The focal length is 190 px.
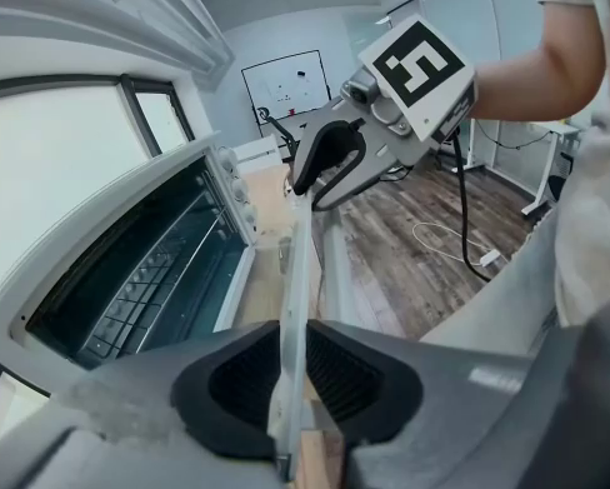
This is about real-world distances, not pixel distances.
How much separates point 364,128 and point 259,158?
4.207ft

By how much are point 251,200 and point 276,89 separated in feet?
8.12

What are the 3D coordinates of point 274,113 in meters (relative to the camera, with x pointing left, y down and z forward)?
(0.406, -1.881, 2.301)

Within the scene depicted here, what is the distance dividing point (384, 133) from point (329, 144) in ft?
0.21

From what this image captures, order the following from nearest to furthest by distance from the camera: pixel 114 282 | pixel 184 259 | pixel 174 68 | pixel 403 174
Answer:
pixel 114 282
pixel 184 259
pixel 174 68
pixel 403 174

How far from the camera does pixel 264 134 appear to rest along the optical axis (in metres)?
2.51

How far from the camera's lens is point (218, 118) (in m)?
2.13

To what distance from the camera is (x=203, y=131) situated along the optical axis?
71.50 inches

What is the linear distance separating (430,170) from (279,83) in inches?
89.85

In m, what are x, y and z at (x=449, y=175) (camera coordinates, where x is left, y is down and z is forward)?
(-1.602, -0.713, 1.749)

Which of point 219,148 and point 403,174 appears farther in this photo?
point 403,174

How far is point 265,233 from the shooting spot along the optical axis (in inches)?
19.28

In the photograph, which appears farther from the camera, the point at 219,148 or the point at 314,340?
the point at 219,148

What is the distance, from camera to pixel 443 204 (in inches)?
57.82

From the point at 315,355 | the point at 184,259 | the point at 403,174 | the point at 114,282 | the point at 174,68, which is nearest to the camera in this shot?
the point at 315,355

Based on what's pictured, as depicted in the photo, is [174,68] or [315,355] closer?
[315,355]

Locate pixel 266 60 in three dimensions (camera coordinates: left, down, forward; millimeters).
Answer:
(468, -2557, 1894)

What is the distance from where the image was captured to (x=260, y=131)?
2.48 m

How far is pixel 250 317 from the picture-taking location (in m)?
0.31

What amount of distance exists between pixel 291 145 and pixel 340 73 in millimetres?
1390

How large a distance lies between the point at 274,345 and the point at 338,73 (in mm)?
3326

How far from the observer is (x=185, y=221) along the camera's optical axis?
36.0 cm

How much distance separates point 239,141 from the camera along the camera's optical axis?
98.10 inches
